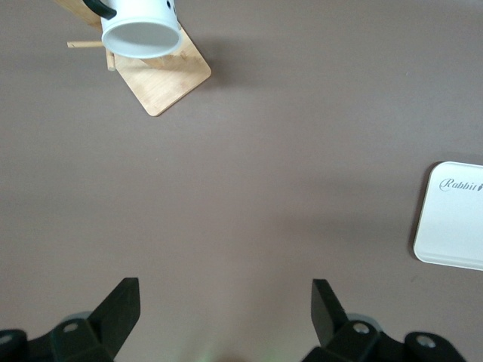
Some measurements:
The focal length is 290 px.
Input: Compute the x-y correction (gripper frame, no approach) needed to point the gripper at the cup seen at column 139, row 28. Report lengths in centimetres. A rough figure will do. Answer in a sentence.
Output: The in-plane displacement from the gripper axis to the cup seen at column 139, row 28 amounts to 10 centimetres to the left and 22 centimetres up.
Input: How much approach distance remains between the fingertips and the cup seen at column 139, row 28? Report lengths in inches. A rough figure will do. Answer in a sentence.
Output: To be level with the cup seen at column 139, row 28, the gripper must still advance 7 inches.
